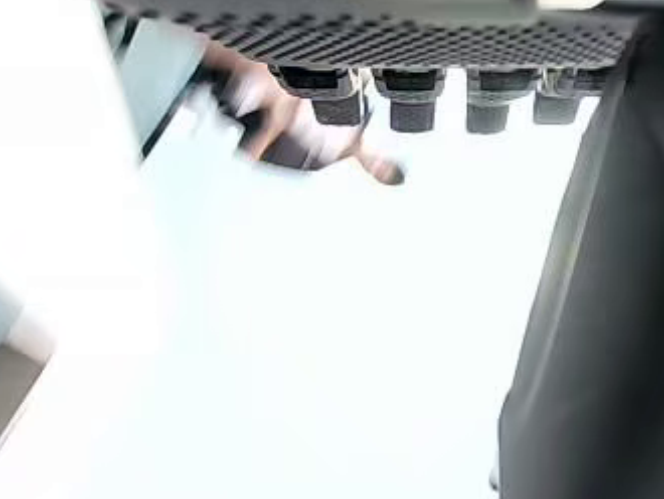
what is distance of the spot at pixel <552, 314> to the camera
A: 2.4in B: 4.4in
A
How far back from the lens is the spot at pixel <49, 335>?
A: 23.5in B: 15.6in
A
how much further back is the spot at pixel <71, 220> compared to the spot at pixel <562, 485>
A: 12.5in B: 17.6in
B
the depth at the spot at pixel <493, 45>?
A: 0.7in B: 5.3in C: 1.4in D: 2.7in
D
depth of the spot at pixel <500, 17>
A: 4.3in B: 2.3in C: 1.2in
B
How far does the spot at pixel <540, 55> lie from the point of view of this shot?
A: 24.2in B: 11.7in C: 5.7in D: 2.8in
D
